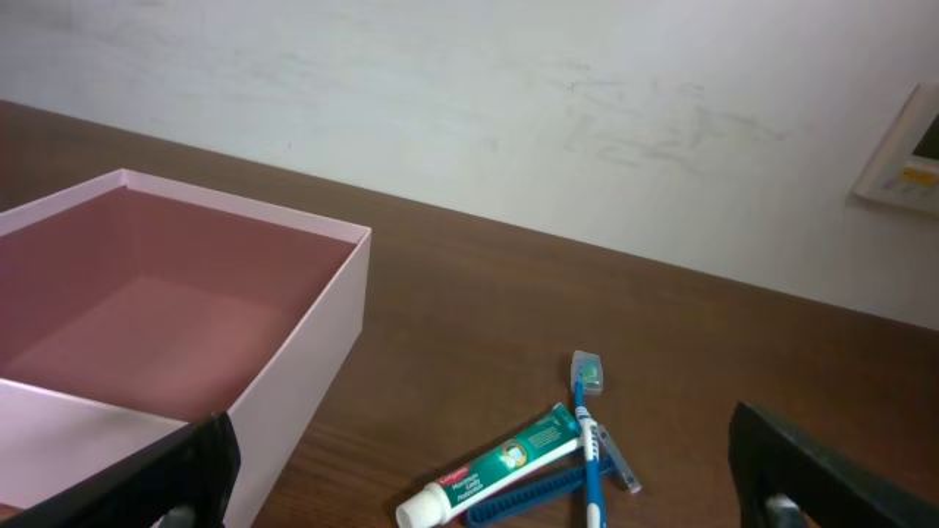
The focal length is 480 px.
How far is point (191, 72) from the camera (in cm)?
62.0
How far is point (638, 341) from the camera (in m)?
0.456
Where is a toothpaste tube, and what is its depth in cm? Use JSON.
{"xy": [549, 439], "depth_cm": 30.9}
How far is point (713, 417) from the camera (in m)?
0.378
